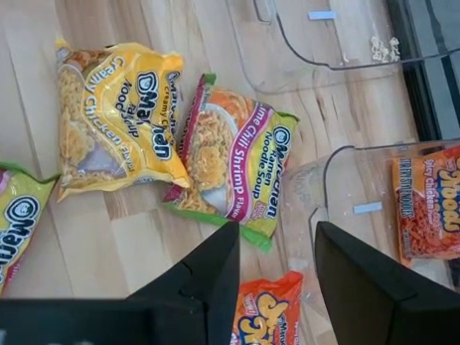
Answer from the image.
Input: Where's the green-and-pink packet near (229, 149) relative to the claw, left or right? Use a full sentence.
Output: The side of the gripper that the green-and-pink packet near (229, 149) is on is the left.
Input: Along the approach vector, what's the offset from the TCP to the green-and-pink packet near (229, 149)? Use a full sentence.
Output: Projected onto the approach axis, the distance from the fingertips to the green-and-pink packet near (229, 149) comes to 0.198 m.
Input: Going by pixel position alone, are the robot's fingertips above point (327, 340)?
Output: Yes.
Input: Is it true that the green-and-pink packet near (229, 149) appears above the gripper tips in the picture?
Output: Yes.
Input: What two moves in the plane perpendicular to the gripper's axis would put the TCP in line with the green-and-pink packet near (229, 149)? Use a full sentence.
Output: To line the gripper up with the green-and-pink packet near (229, 149) in its own frame, it should move 0.031 m left and 0.023 m down.
